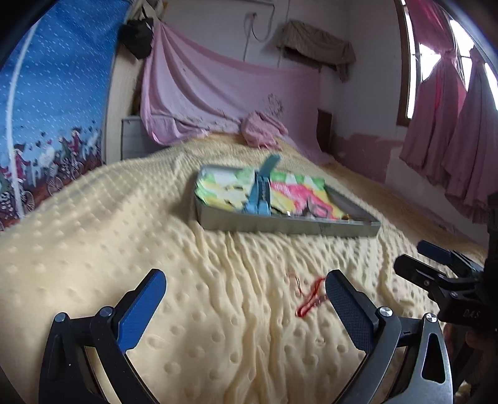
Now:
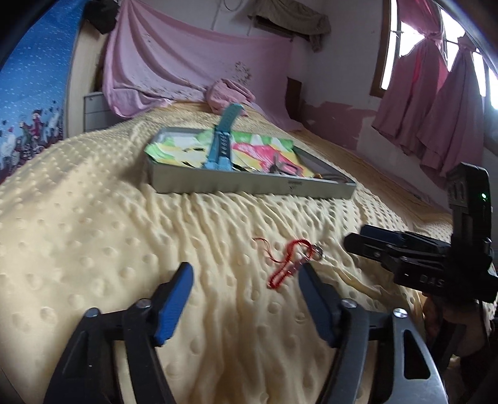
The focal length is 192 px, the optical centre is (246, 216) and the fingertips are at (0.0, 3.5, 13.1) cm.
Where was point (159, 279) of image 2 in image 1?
[209, 305]
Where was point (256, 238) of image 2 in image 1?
[289, 275]
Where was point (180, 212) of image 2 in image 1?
[226, 249]
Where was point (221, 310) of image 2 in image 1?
[258, 331]
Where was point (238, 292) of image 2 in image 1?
[271, 318]
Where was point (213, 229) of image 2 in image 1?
[254, 266]
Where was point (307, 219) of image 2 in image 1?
[334, 259]
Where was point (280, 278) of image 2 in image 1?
[307, 309]
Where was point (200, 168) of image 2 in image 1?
[242, 211]
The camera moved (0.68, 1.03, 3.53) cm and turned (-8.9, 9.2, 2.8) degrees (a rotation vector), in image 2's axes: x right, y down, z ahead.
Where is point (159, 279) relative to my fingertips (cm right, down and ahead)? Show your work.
In image 1: (209, 305)
Lens distortion: too large to triangulate
Depth ≈ 11.2 cm
Right of the camera ≈ -5.7 cm
Down from the camera ≈ 4.1 cm
Offset = (right, down, depth) - fingertips = (-5.7, 4.1, 11.2) - (0.0, 3.5, 13.1) = (-5.7, 0.6, -1.9) cm
Would the fingertips close on that exact spot? no
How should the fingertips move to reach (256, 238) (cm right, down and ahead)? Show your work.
In image 1: (289, 275)
Lens distortion: small
Without the rotation = (289, 275) rotated by (8.9, -9.2, -2.8) degrees = (259, 241)
Shift in x = 259 - 256 = 3 px, too small to triangulate
Depth ≈ 17.8 cm
Right of the camera = (x - centre x) · depth / focal length = (256 - 246) · 17.8 / 192 = 0.9 cm
Down from the camera = (y - centre y) · depth / focal length = (238 - 216) · 17.8 / 192 = 2.0 cm
Offset = (right, down, depth) - fingertips = (0.9, 2.0, 17.8) - (0.0, 3.5, 13.1) = (0.9, -1.5, 4.7) cm
Would the fingertips close on that exact spot? no
